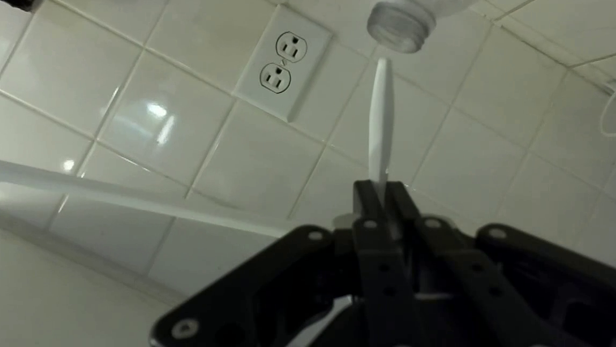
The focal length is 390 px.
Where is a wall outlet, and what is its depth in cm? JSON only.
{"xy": [293, 42], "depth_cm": 43.3}
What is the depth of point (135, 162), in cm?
42.2
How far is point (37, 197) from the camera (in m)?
0.414
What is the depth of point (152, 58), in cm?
41.9
